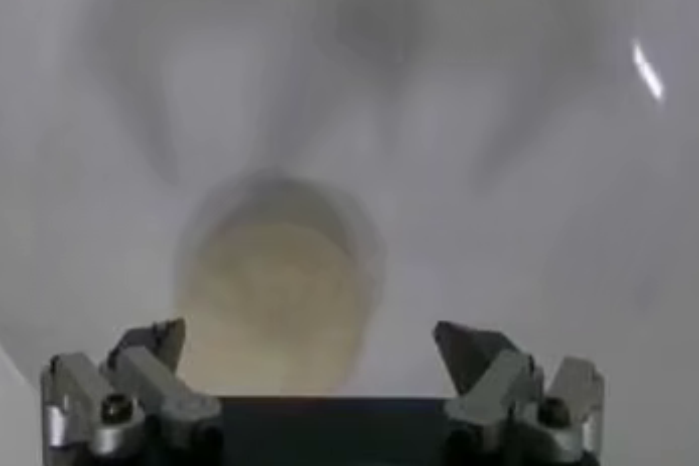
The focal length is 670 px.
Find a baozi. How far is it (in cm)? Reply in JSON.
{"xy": [270, 289], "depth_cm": 29.5}
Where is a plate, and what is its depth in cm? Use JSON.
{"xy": [93, 67], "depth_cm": 27.6}
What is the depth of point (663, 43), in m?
0.30
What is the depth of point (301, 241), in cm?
29.5
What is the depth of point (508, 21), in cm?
29.4
